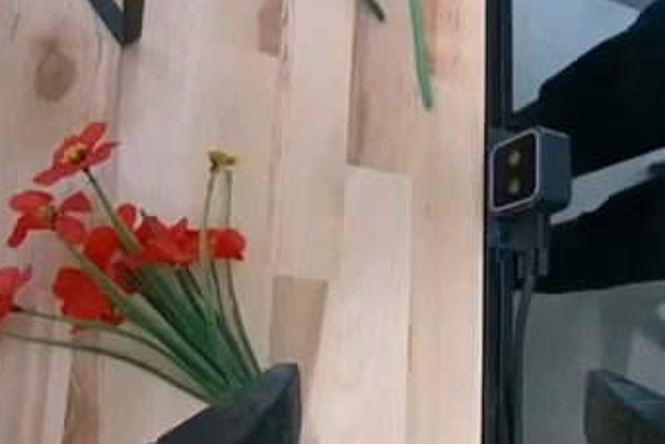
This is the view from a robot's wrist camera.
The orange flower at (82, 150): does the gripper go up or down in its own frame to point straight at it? Move up.
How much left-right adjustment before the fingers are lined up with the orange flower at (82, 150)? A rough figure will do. 14 centimetres to the left, approximately.
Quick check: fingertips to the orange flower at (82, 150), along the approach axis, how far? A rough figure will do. 17 centimetres ahead.
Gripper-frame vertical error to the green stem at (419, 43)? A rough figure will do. You'd move 7 centimetres up.
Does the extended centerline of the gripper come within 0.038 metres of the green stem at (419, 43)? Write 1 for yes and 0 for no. 0
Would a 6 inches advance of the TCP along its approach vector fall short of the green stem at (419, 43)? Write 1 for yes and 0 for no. 1
